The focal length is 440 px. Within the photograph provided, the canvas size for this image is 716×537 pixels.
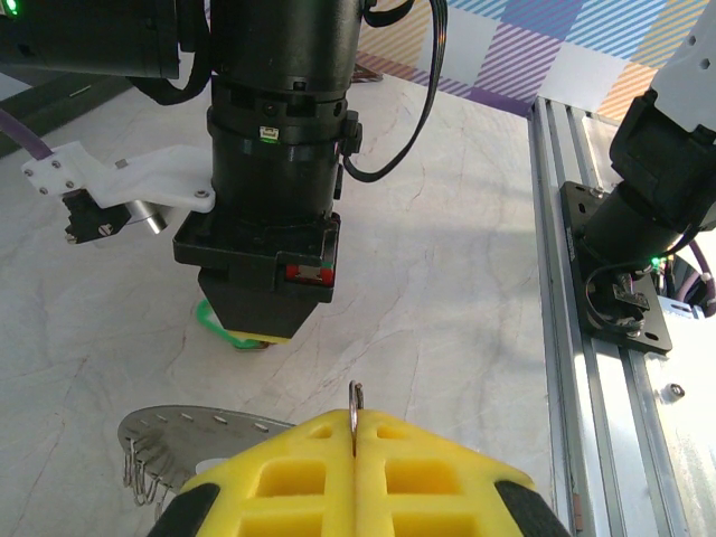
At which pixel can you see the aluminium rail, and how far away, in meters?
(567, 347), 0.325 meters

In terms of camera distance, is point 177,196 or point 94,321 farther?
point 94,321

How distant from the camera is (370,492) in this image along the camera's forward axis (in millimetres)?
61

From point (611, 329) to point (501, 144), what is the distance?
0.261 m

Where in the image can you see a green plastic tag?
[210, 321]

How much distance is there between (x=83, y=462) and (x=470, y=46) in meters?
0.628

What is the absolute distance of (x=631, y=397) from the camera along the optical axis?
30.6cm

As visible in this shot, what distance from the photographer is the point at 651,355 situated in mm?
335

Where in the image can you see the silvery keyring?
(356, 395)

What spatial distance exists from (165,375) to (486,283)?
0.795ft

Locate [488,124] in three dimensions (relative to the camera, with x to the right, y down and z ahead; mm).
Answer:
(166, -177, 533)

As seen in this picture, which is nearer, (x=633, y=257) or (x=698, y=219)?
(x=698, y=219)

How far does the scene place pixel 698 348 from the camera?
1.152ft

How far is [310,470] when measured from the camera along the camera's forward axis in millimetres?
72

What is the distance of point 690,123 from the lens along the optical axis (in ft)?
0.921

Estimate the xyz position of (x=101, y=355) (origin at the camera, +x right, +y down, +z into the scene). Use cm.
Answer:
(-14.4, 4.9, 25.1)

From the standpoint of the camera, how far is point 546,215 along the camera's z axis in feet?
1.415

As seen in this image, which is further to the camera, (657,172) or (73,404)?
(657,172)

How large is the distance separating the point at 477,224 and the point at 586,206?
0.128 m

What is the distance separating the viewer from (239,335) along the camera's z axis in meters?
0.237
